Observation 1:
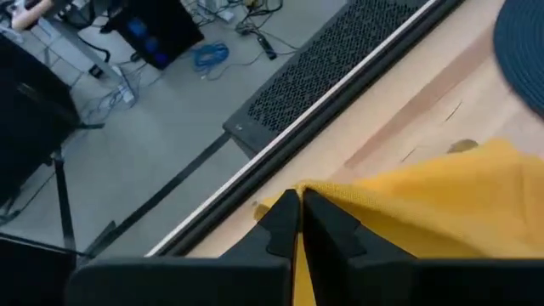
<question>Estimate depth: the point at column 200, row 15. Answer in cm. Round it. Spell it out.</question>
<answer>Two hundred thirty-five centimetres.</answer>
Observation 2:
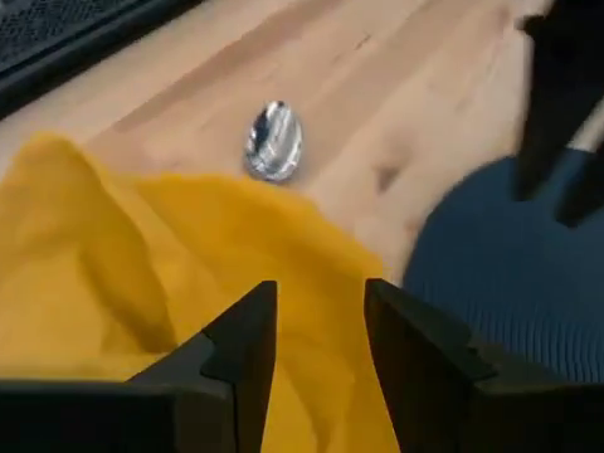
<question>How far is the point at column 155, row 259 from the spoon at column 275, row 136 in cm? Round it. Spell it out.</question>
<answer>Fourteen centimetres.</answer>
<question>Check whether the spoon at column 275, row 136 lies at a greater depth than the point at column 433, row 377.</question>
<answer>Yes.</answer>
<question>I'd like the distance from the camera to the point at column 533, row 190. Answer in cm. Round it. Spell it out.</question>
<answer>Nineteen centimetres.</answer>
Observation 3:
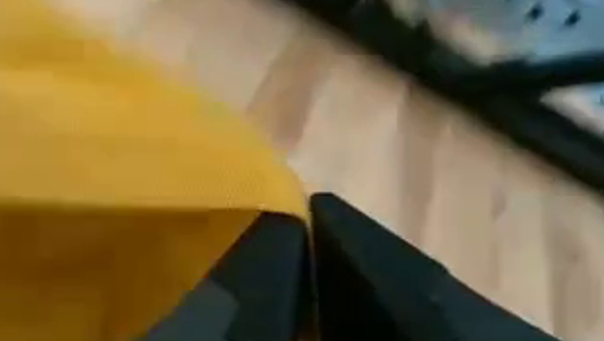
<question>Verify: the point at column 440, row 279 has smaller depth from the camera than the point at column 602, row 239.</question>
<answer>Yes.</answer>
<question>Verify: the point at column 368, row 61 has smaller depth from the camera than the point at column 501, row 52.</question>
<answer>Yes.</answer>
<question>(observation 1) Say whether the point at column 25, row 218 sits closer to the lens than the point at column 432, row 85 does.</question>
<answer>No.</answer>
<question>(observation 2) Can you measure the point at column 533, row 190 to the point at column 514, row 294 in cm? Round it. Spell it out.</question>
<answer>Eleven centimetres.</answer>
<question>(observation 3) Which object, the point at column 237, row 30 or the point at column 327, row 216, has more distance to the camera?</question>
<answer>The point at column 237, row 30.</answer>
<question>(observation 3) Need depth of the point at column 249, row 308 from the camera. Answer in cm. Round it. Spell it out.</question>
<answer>Seven centimetres.</answer>
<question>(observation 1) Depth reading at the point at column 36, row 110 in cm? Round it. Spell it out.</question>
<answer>Two hundred three centimetres.</answer>
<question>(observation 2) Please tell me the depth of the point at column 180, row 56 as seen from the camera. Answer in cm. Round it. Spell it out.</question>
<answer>Thirty-three centimetres.</answer>
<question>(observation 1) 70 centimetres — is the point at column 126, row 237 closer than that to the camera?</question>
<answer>No.</answer>
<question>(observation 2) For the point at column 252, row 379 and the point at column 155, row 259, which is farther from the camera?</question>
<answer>The point at column 155, row 259.</answer>
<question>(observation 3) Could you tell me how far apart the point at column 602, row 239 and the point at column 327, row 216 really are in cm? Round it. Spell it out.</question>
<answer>Forty-seven centimetres.</answer>
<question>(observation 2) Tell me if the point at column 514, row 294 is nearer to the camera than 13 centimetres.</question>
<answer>No.</answer>
